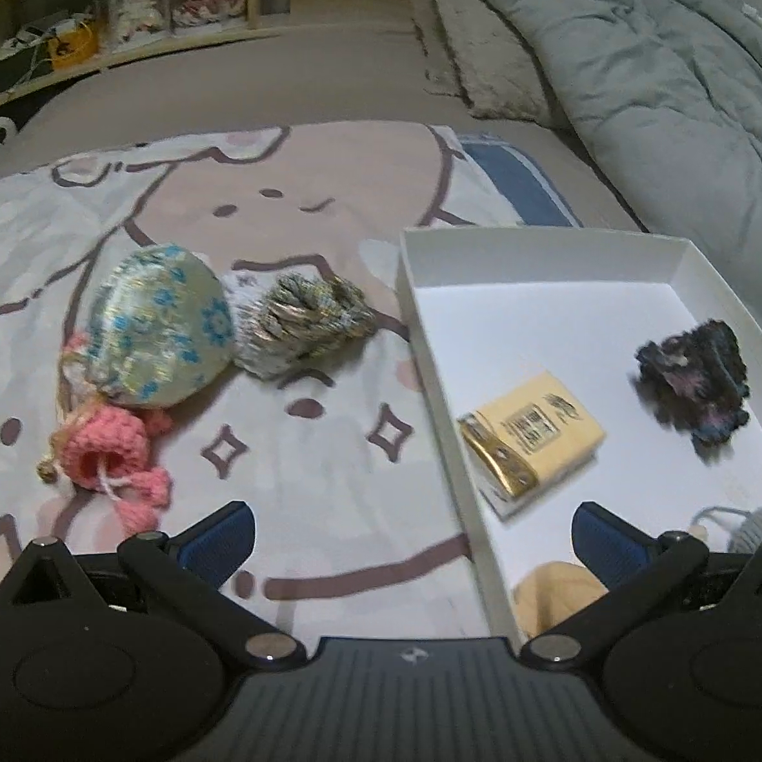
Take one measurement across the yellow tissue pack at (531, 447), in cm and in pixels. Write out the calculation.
Real size ≈ 5.4 cm
Edge pixels: (497, 399), (556, 481)
Size in the image = √((556 − 497)² + (481 − 399)²) = 101 px
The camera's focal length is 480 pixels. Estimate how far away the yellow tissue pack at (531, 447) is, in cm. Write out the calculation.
Distance = focal length × real size ÷ size in the image = 480 × 5.4 ÷ 101 = 25.7 cm
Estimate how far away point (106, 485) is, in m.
0.213
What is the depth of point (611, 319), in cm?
35.3
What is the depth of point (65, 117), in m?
0.538
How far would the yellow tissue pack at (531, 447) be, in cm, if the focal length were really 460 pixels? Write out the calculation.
Distance = focal length × real size ÷ size in the image = 460 × 5.4 ÷ 101 = 24.6 cm
